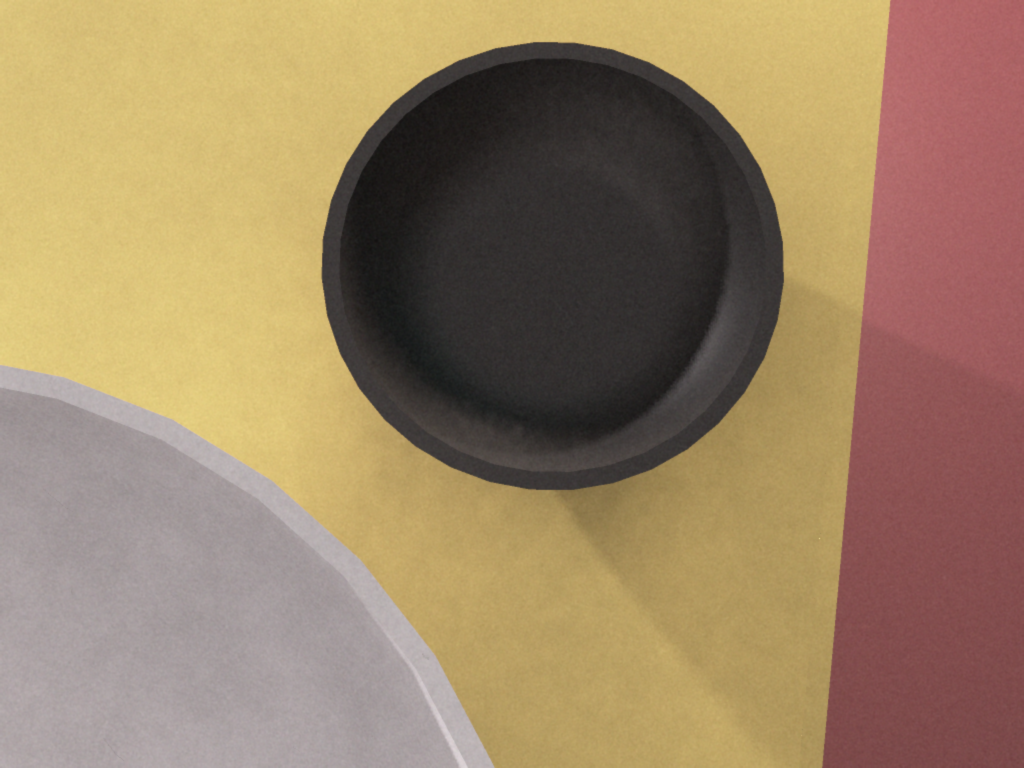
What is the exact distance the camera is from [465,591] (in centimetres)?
24.5

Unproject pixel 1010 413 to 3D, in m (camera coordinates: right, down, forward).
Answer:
(0.251, 0.015, 0.700)

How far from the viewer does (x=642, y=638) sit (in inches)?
9.60

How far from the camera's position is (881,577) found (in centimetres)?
68.6

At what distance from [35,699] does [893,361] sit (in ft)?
1.792

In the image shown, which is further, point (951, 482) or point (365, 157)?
point (951, 482)

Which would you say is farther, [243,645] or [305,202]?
[305,202]

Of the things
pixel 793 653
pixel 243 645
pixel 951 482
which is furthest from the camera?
pixel 951 482

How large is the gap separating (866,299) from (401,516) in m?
0.509

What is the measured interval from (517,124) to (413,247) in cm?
2.9

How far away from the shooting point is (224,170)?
0.850 feet

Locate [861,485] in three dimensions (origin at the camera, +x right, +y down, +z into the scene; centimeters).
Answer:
(17.5, 5.1, 69.4)

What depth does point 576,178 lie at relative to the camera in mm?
254

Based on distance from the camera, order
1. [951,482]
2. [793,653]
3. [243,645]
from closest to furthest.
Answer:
[243,645] < [793,653] < [951,482]

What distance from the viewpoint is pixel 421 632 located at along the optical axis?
9.62 inches

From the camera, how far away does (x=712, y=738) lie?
0.791ft

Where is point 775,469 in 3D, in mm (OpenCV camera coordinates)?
(47, 15, 249)

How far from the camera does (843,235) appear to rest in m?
0.256

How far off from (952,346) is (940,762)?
0.205 metres

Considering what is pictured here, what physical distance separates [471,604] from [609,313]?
0.188 feet

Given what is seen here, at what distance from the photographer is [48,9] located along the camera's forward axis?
0.868 feet

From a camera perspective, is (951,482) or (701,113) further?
(951,482)
